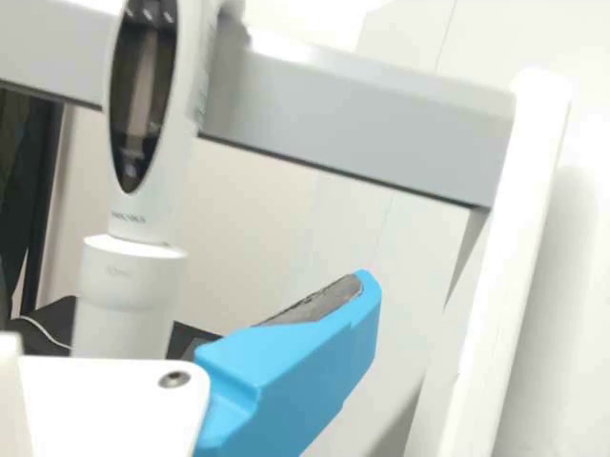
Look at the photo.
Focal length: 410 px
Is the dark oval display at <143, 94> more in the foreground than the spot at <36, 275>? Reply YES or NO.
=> YES
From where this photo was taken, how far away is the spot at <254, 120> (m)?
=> 0.177 m
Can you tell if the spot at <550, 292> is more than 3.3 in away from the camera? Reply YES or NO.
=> YES
